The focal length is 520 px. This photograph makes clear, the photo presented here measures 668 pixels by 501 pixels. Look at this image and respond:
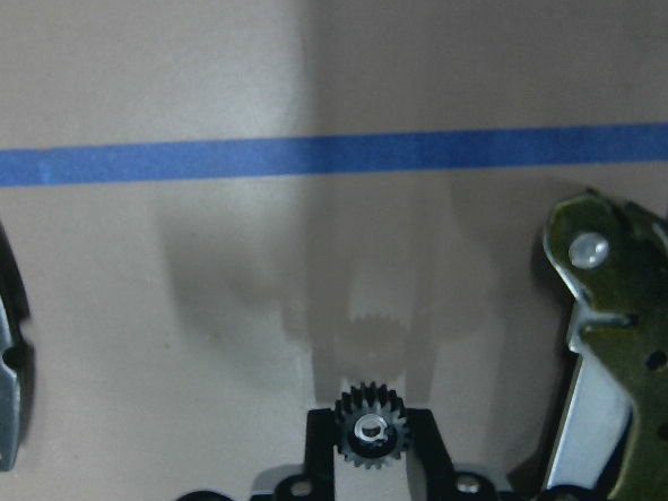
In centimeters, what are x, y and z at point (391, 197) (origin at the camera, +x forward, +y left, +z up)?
(13.9, -1.5, 1.4)

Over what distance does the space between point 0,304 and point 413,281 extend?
0.112 m

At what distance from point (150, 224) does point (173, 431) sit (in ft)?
0.232

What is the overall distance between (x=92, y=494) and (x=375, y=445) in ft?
0.341

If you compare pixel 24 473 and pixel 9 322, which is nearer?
pixel 9 322

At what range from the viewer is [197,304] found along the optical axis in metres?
0.150

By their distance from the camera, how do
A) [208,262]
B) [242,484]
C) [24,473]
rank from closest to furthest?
[242,484] → [208,262] → [24,473]

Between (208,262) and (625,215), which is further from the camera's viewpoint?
(208,262)

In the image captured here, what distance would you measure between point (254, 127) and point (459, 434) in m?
0.116

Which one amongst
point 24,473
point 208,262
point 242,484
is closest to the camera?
point 242,484

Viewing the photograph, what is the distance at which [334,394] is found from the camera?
16.3cm

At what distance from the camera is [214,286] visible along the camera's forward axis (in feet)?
0.486

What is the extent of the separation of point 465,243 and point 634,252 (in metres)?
0.040

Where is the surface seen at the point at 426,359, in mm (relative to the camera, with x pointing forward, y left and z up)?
(159, -28, -33)

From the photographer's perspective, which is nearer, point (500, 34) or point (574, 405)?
point (500, 34)

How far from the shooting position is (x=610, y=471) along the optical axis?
0.159 meters

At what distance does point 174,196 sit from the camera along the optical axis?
5.43 inches

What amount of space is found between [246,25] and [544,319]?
0.114 metres

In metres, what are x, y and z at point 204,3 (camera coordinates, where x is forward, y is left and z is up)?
(0.121, 0.030, 0.057)

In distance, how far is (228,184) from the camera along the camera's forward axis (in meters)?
0.137

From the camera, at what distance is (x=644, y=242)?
0.405 ft

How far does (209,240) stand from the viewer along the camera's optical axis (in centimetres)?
14.3

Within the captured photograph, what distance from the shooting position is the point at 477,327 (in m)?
0.154
